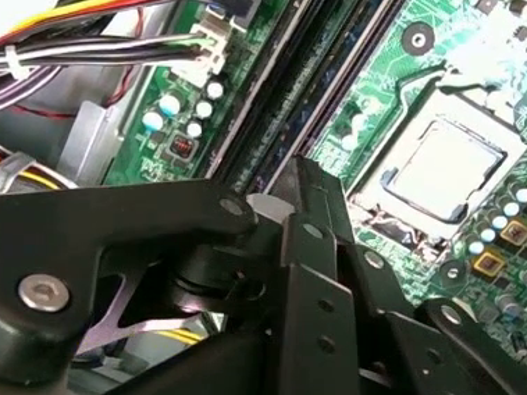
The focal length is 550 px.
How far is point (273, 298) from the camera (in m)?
0.096
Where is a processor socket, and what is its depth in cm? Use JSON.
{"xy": [449, 153], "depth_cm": 21.8}
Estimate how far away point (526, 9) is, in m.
0.184
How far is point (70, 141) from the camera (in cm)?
23.4
